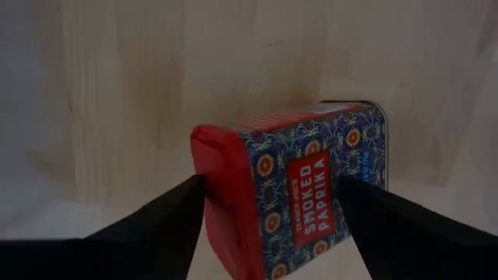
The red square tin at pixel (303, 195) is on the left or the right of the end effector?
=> right
